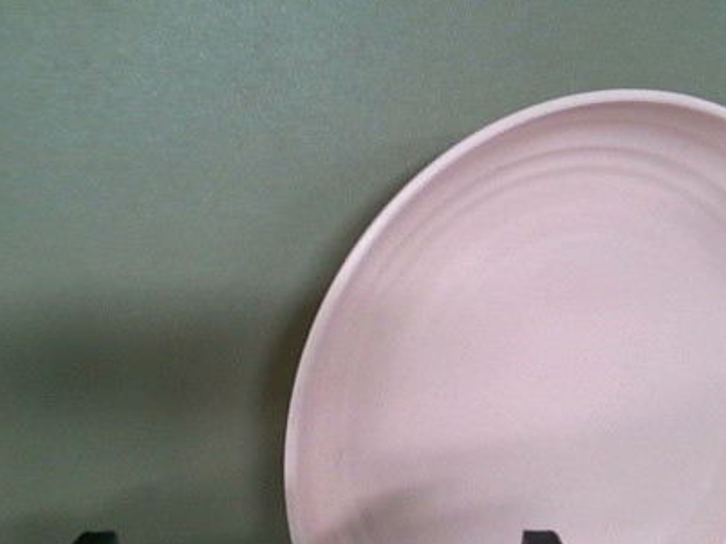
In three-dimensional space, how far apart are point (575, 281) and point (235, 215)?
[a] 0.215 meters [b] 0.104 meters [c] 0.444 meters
[b]
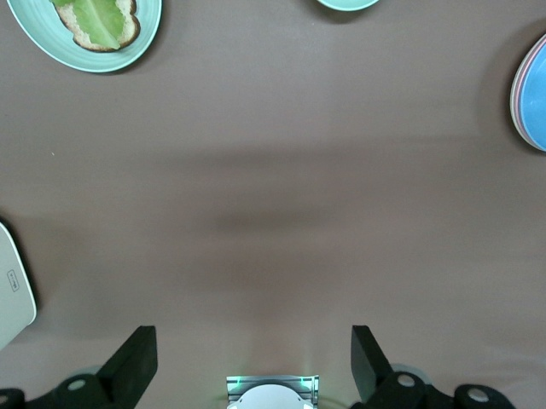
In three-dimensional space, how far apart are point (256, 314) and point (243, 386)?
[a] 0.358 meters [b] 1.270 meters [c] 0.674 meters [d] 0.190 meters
[d]
